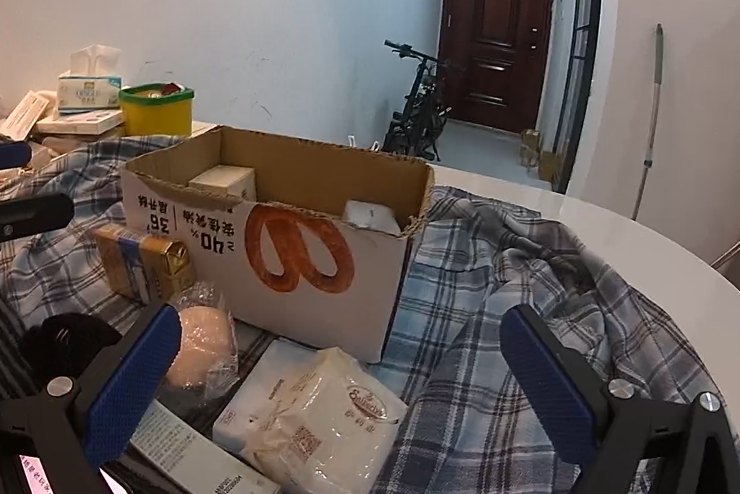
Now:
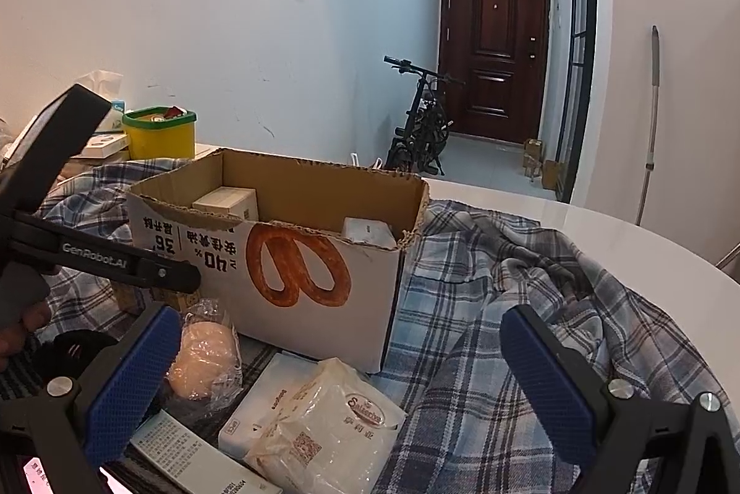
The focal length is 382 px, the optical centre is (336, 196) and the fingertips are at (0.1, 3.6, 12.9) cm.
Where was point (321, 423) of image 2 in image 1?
[321, 417]
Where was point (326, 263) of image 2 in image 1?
[329, 248]
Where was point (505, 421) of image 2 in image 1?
[506, 416]
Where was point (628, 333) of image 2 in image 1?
[629, 330]
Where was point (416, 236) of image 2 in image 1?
[423, 223]
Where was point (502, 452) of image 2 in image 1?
[504, 448]
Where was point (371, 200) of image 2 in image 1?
[374, 184]
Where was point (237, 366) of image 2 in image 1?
[232, 354]
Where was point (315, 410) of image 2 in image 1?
[315, 403]
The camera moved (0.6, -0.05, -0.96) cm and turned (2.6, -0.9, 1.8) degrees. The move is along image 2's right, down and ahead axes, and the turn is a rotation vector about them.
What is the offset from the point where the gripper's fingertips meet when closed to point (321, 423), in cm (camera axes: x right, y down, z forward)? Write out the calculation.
Match in image 1: (321, 417)
Lens distortion: too large to triangulate
Estimated depth ≈ 15.5 cm
Right of the camera ≈ -0.7 cm
Down from the camera ≈ 10.6 cm
Offset = (right, down, depth) - fingertips = (-0.7, 10.6, 15.5) - (0.1, 3.6, 12.9) = (-0.8, 7.0, 2.6) cm
Between the fingers? no
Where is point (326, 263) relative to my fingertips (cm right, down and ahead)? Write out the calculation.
Match in image 1: (329, 248)
Lens distortion: small
Corrected for the turn = (329, 248) rotated by (-2.6, 0.9, -1.8) degrees = (337, 266)
Disparity in x = 337 - 326 = 11 px
Pixels from centre = 337 - 336 = 1 px
Depth = (focal length * move right - pixels from centre * move ahead) / disparity = (382 * 0.6 - 1 * (-0.96)) / 11 = (229.2 - (-0.96)) / 11 = 230.16 / 11 = 20.9 cm
Right of the camera = (x - centre x) * depth / focal length = (326 - 336) * 20.9 / 382 = -0.5 cm
Down from the camera = (y - centre y) * depth / focal length = (263 - 196) * 20.9 / 382 = 3.7 cm
Offset = (right, down, depth) - fingertips = (-0.5, 3.7, 20.9) - (0.1, 3.6, 12.9) = (-0.6, 0.1, 8.0) cm
Between the fingers? no
